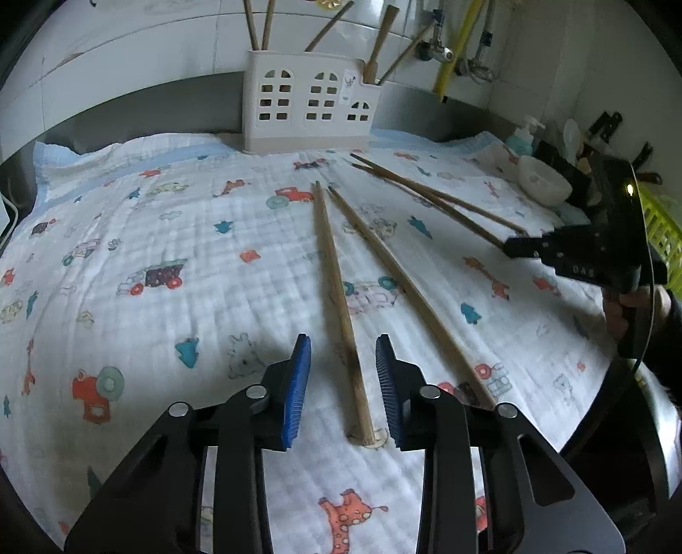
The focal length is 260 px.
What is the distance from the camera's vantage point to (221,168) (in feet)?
0.89

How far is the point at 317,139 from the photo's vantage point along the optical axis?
0.33 metres

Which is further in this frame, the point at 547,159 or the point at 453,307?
the point at 547,159

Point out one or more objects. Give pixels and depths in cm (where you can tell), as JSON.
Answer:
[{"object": "soap bottle", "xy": [522, 139], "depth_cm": 42.0}, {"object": "white utensil holder", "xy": [307, 106], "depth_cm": 28.5}, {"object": "white bowl", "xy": [544, 179], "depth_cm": 34.3}, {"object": "cartoon-print cloth", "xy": [170, 222], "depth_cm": 19.1}, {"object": "yellow basket", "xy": [660, 238]}]

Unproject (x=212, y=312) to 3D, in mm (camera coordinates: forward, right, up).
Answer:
(142, -78, -22)

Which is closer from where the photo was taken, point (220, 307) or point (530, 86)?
point (220, 307)

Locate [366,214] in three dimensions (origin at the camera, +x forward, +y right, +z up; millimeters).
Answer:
(236, 21, 56)

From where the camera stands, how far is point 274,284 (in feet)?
0.54

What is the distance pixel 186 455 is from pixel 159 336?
0.10 metres

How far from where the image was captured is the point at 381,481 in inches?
3.62

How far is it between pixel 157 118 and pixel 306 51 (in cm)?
23.7

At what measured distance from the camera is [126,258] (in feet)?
0.51

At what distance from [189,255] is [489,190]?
40.7cm

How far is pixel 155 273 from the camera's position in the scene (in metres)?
0.15

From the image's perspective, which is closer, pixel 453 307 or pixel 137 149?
pixel 453 307

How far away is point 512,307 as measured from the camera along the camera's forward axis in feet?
0.60

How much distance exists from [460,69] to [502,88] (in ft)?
0.54

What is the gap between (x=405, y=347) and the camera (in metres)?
0.15
